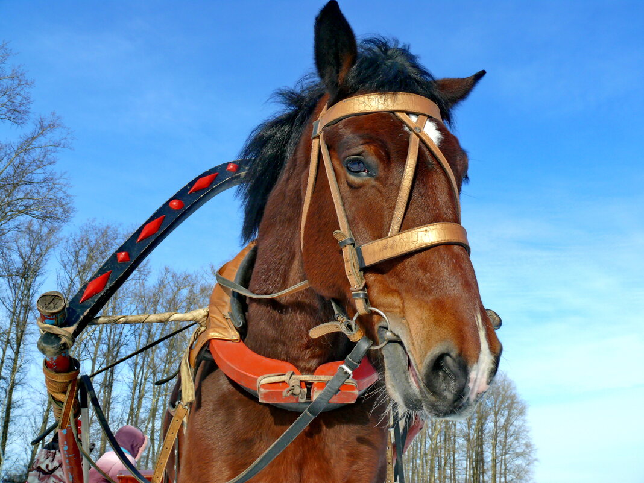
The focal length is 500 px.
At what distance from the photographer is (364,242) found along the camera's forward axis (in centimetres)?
205

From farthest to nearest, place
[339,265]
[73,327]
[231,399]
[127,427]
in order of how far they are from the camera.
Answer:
1. [127,427]
2. [73,327]
3. [231,399]
4. [339,265]

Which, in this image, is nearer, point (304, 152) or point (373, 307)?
point (373, 307)

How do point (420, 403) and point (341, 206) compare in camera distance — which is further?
point (341, 206)

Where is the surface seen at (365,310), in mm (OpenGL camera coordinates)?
(168, -268, -1967)

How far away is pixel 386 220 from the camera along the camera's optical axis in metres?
2.01

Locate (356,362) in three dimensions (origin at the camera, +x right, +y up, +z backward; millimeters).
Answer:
(147, -521, -2178)

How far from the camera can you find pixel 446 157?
219cm

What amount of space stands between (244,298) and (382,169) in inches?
51.2

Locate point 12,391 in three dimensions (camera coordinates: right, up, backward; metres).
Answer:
(-10.53, -5.11, -17.16)

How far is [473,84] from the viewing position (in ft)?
10.2

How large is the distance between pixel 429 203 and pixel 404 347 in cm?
57

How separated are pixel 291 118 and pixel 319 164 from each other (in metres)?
0.79

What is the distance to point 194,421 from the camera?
2.73m

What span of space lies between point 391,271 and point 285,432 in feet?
3.14

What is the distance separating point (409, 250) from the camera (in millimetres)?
1875

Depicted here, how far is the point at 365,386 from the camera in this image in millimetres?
2592

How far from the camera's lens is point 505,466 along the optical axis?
119ft

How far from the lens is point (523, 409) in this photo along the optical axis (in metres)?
35.3

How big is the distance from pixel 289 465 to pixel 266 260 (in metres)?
1.07

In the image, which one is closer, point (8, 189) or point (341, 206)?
point (341, 206)

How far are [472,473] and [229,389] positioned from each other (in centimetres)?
3670

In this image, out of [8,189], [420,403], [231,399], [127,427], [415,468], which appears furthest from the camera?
[415,468]
